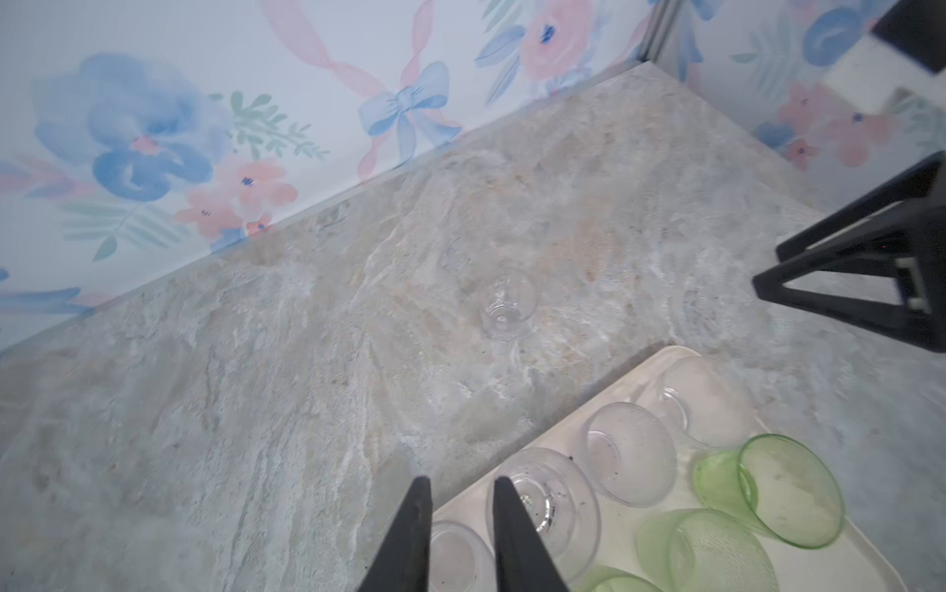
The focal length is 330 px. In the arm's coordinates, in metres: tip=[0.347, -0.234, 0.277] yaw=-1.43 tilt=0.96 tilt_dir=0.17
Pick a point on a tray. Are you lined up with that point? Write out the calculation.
Tray: at (849, 566)
Spot straight below the gripper: (474, 495)
Gap right in the picture ~ 0.336 m
Gap up in the picture ~ -0.056 m
Picture right, in the arm's axes = (cos(yaw), sin(yaw)) = (cos(-1.43), sin(-1.43)) = (0.140, -0.990)
Picture up, in the arm's axes = (-sin(yaw), cos(yaw)) = (0.990, 0.140)
Move = gap right * picture right + gap up * picture up = 0.336 * (0.140, -0.990) + (-0.056) * (0.990, 0.140) = (-0.008, -0.340) m
Goal = tip + move = (0.347, -0.234) + (-0.008, -0.340) = (0.339, -0.574) m
Distance to move = sqrt((-0.008)**2 + (-0.340)**2) = 0.340 m
Lined up (within 0.02 m)? 0.340 >= 0.02, so no
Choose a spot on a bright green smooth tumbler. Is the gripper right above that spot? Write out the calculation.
Bright green smooth tumbler: at (770, 484)
Spot straight below the gripper: (474, 495)
Gap right in the picture ~ 0.283 m
Gap up in the picture ~ 0.005 m
Picture right, in the arm's axes = (cos(yaw), sin(yaw)) = (cos(-1.43), sin(-1.43)) = (0.140, -0.990)
Picture up, in the arm's axes = (-sin(yaw), cos(yaw)) = (0.990, 0.140)
Move = gap right * picture right + gap up * picture up = 0.283 * (0.140, -0.990) + 0.005 * (0.990, 0.140) = (0.045, -0.279) m
Goal = tip + move = (0.347, -0.234) + (0.045, -0.279) = (0.392, -0.513) m
Distance to move = sqrt(0.045**2 + (-0.279)**2) = 0.283 m
Lined up (within 0.02 m)? 0.283 >= 0.02, so no
